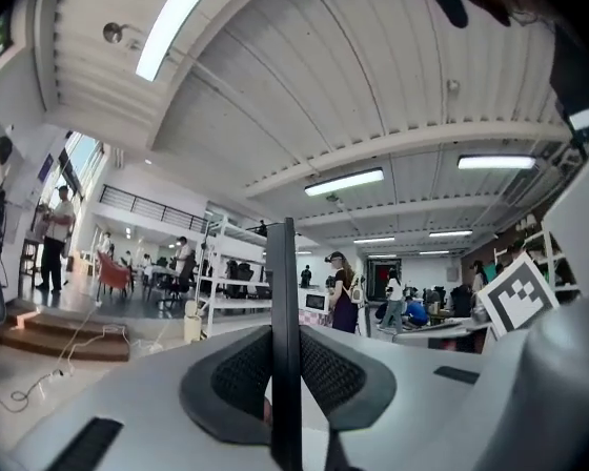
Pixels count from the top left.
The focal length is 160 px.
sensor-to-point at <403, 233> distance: 4.5 m
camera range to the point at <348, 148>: 1.9 m
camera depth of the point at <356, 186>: 2.8 m
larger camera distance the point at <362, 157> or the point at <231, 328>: the point at <231, 328>
